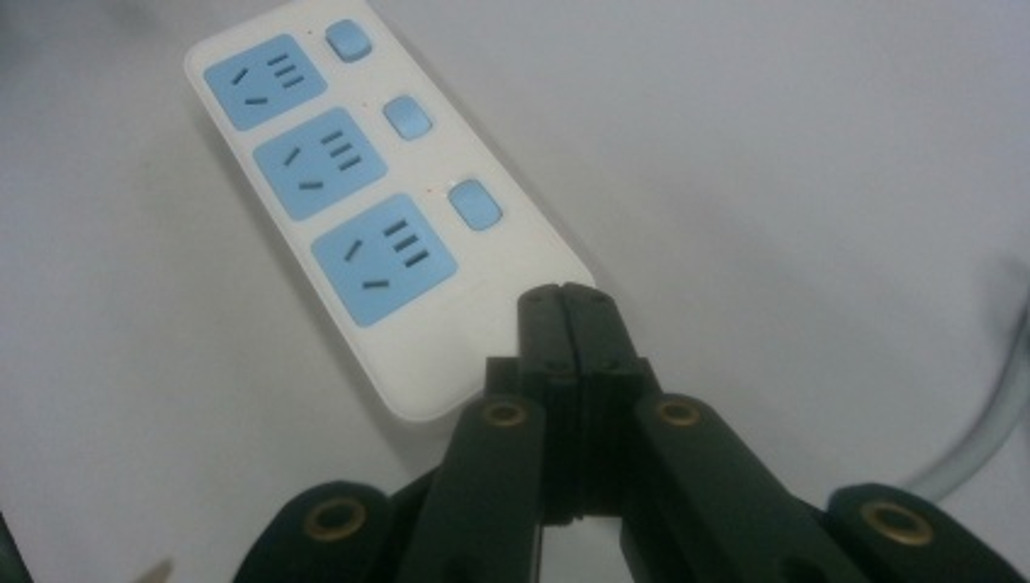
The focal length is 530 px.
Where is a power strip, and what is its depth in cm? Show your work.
Pixel: (423, 241)
Edge pixels: (292, 247), (472, 132)
Span in the image = √((472 − 292)² + (247 − 132)²) = 214 px
Physical span ≈ 6.9 cm
Depth = focal length × physical span / span in the image = 530 × 6.9 / 214 = 17.1 cm
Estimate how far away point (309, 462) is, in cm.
16.4
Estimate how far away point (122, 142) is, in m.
0.205
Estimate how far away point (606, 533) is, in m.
0.159
